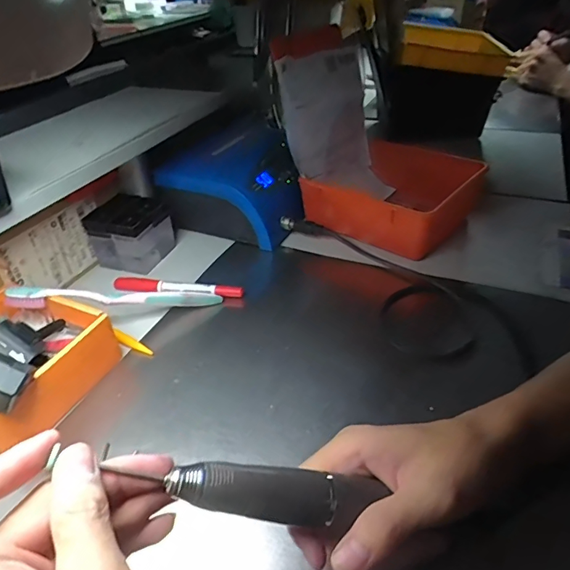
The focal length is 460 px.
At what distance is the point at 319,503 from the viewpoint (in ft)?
0.717

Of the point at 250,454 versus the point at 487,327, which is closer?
the point at 250,454

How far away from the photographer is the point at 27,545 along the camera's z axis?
0.534 feet

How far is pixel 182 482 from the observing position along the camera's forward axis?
0.643 feet

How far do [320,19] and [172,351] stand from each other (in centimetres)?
56.8

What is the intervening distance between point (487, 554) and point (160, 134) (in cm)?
44.8

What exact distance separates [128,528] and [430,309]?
12.42 inches

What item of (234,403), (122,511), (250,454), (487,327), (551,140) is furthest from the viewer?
(551,140)

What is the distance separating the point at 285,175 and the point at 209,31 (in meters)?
1.955

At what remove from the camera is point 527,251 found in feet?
1.656

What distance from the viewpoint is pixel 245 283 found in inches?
23.04

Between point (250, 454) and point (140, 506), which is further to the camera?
point (250, 454)

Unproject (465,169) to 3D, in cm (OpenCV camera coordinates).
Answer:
(21.5, -13.7, 54.7)

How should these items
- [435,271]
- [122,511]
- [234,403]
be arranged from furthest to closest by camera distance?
[435,271] → [234,403] → [122,511]

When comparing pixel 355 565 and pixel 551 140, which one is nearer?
pixel 355 565

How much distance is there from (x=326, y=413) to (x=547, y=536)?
0.493 feet

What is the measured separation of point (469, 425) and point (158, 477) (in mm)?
164

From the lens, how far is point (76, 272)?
1.646 ft

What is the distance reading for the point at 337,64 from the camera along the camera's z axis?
0.549 metres

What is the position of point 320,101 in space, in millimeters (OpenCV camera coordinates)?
(41, -213, 533)

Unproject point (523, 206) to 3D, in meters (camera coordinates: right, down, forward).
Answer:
(0.302, -0.100, 0.580)

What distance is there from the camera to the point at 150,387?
0.376m

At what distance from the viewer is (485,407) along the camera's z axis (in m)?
0.273
